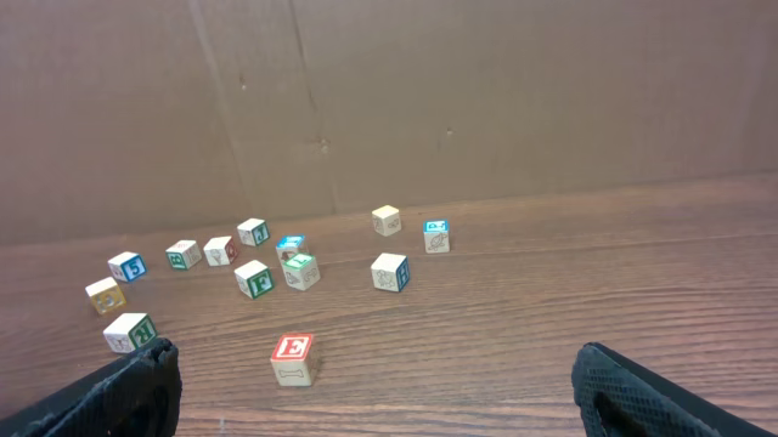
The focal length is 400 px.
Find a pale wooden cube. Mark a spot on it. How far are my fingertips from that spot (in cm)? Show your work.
Where the fingertips would meet: at (384, 361), depth ≈ 9.5 cm
Pale wooden cube: at (296, 353), depth ≈ 32.8 cm
Forward = object depth − fingertip depth = 32.8 − 9.5 = 23.3 cm
Right of the fingertips ≈ -7.4 cm
Down from the fingertips ≈ 7.9 cm
Total distance = √(forward² + right² + down²) = √(23.3² + (-7.4)² + 7.9²) = 25.7 cm
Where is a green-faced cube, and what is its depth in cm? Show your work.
Location: (252, 273)
Edge pixels: (246, 264), (262, 294)
Apparent size = √((262 − 246)² + (294 − 264)²) = 34 px
Actual size ≈ 4.0 cm
Distance from the camera = focal length × actual size / apparent size = 400 × 4.0 / 34 = 47.1 cm
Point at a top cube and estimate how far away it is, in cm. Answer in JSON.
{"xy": [387, 225], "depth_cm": 54.8}
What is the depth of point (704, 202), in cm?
50.8
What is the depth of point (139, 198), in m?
0.68
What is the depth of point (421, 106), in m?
0.56
